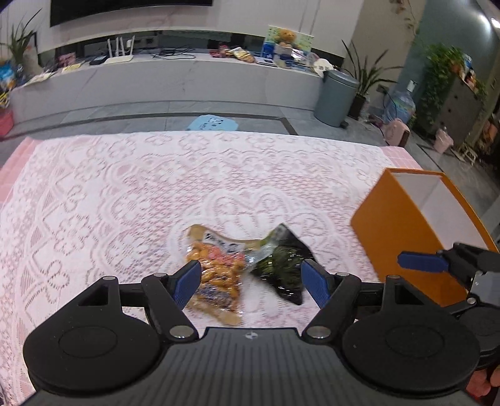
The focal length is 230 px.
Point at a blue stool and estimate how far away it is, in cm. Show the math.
Location: (212, 123)
Endpoints: (191, 122), (237, 123)
Apparent span = sqrt((237 - 191)^2 + (123 - 122)^2) = 46 px
True span ≈ 20.8 cm
Depth = focal length * true span / apparent span = 230 * 20.8 / 46 = 104.0 cm
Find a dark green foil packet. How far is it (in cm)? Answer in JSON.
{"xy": [284, 262], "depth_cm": 25.9}
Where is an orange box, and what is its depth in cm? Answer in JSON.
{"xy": [403, 225], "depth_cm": 25.5}
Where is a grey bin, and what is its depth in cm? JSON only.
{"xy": [334, 94], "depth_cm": 145.0}
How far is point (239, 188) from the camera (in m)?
0.36
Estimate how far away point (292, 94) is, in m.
1.59
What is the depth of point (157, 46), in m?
1.29
